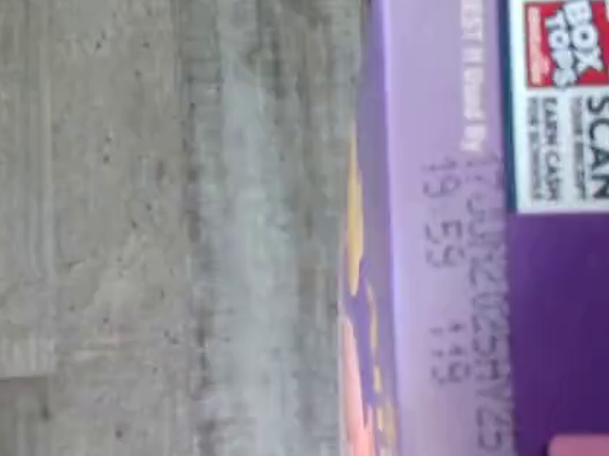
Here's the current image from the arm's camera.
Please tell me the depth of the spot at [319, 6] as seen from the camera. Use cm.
about 39.7 cm
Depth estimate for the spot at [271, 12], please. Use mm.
about 396 mm
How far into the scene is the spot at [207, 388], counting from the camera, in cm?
about 38.1 cm
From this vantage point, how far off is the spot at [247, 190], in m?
about 0.389 m
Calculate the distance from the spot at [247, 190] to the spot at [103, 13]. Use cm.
about 10.3 cm
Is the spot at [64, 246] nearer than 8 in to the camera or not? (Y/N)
N
